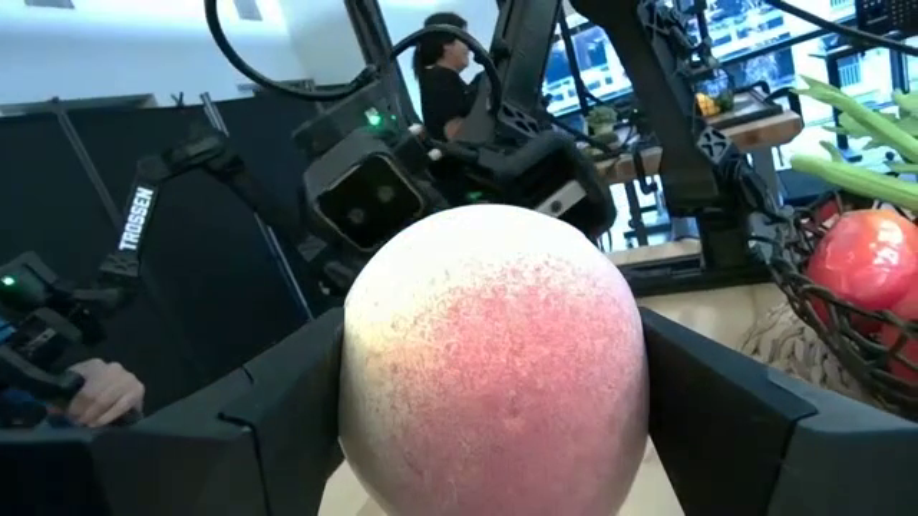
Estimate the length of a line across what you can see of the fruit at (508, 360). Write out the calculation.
Physical size ≈ 5.7 cm
Edge pixels: (343, 360), (644, 360)
Size in the image = 644 - 343 = 301 px
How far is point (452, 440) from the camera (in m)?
0.080
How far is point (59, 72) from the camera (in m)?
2.430
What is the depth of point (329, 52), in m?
3.586
